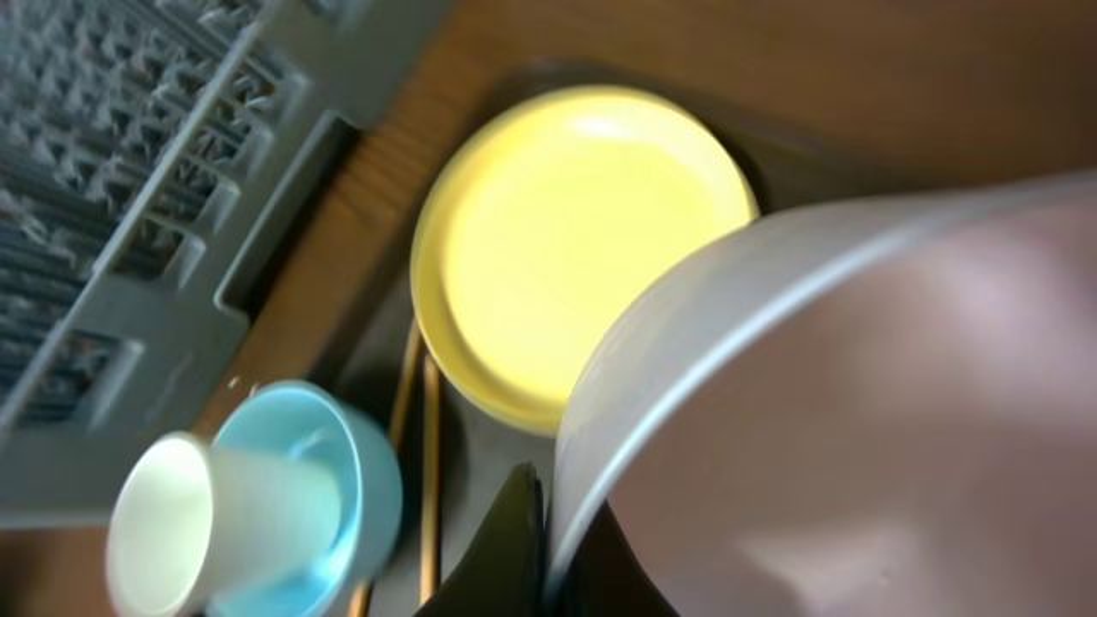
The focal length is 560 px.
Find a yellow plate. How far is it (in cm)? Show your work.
Location: (592, 187)
Endpoints: (439, 364), (676, 107)
Span in the image = sqrt((676 - 439)^2 + (364 - 107)^2) = 350 px
Actual span: about 18.7 cm
Depth = focal length * actual span / span in the image = 560 * 18.7 / 350 = 29.9 cm
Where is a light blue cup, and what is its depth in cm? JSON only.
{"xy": [295, 422], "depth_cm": 30.6}
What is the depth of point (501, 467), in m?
0.297
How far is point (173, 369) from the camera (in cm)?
35.0
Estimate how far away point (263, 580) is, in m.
0.261
